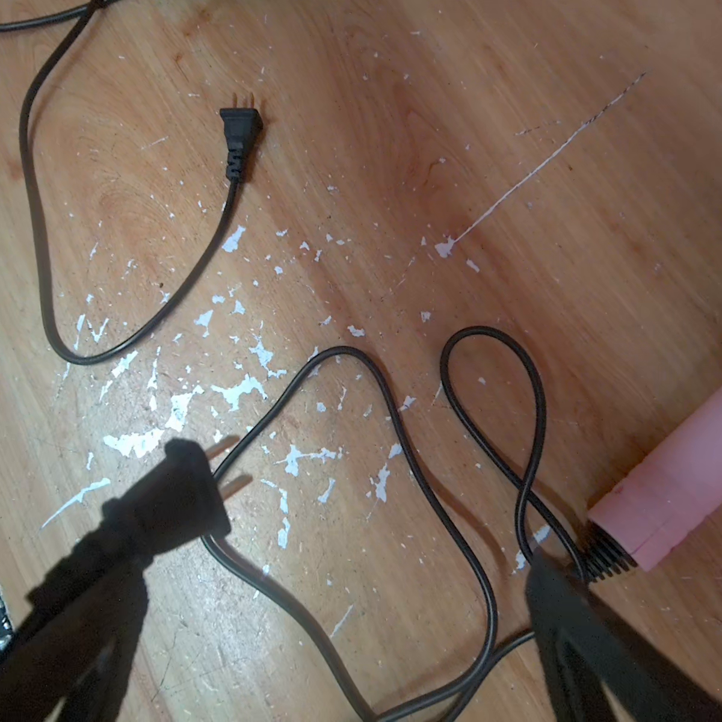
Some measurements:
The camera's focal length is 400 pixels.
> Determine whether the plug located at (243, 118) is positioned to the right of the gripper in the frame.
nope
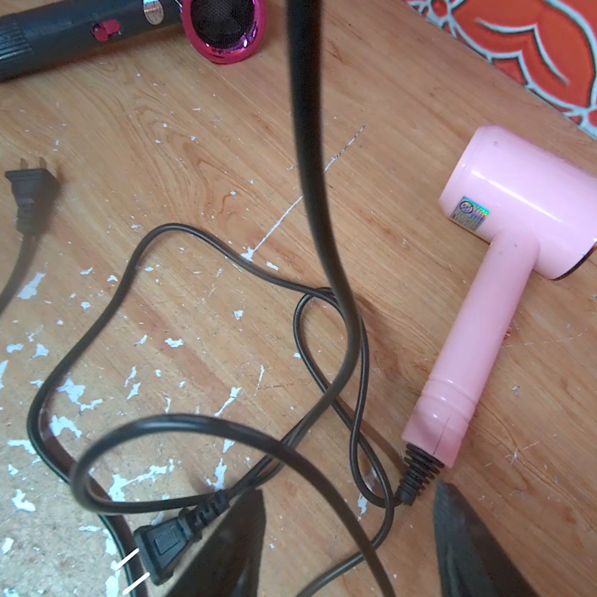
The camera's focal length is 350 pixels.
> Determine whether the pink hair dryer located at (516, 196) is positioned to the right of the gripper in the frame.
yep
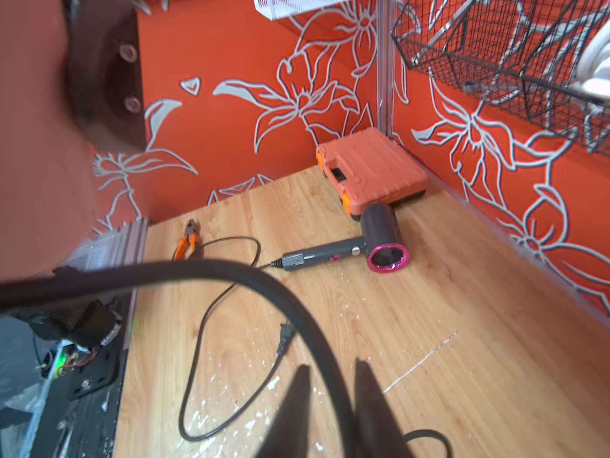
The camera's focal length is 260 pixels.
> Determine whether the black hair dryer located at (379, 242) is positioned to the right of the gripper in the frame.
yep
